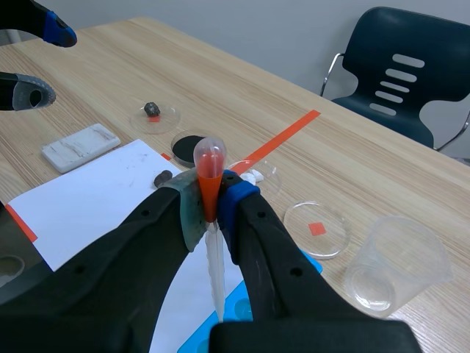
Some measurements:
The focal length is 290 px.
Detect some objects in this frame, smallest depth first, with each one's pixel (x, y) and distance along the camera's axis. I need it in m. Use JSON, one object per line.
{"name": "blue plastic tray", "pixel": [237, 307], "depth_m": 0.299}
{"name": "clear plastic cup", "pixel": [400, 257], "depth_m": 0.318}
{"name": "white paper sheet", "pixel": [67, 213], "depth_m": 0.380}
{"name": "clear petri dish", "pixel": [319, 230], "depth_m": 0.404}
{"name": "dark stone", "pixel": [165, 176], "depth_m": 0.423}
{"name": "white pebble", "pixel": [249, 177], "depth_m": 0.440}
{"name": "white pebble", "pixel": [258, 176], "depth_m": 0.454}
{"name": "clear petri dish", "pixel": [271, 184], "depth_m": 0.456}
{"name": "clear petri dish", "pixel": [183, 145], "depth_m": 0.495}
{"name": "dark stone", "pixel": [151, 109], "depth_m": 0.535}
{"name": "clear petri dish", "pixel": [169, 118], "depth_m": 0.552}
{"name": "dark blue chair", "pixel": [402, 62], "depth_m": 1.070}

